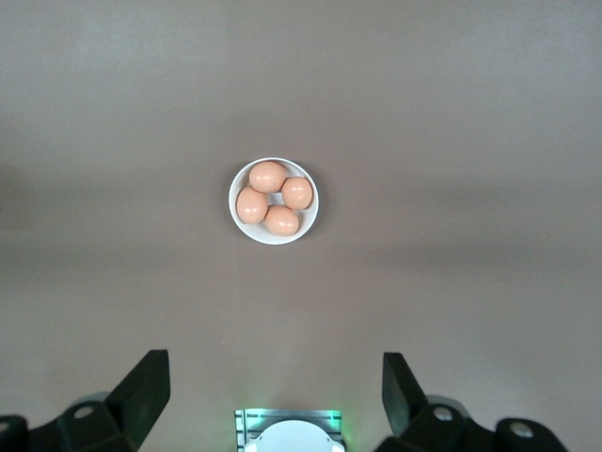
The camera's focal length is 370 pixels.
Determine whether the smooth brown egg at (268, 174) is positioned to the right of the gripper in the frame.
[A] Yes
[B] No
B

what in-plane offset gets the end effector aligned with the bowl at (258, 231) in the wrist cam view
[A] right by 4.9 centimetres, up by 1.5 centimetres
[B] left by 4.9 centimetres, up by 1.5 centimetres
B

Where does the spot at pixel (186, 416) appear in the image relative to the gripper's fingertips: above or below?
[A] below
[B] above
A

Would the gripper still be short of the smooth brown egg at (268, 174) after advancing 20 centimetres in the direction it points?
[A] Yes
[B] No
A

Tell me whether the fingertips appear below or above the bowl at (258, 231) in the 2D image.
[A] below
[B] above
A

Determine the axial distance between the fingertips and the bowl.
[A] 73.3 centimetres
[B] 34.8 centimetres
B

